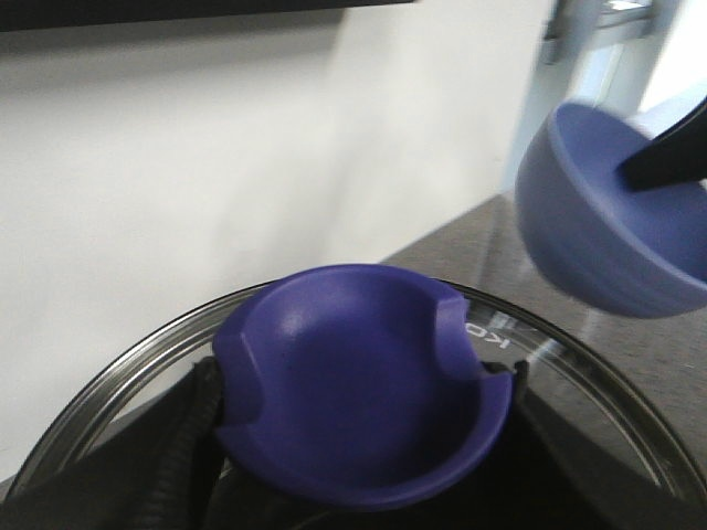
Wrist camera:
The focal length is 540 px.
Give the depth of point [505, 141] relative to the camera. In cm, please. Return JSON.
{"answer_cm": 78.4}
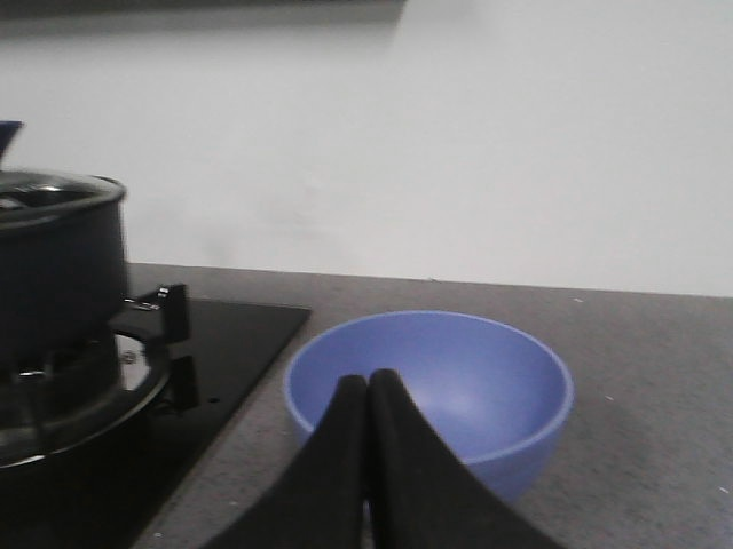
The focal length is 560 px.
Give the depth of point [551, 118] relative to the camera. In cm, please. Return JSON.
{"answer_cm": 55.0}
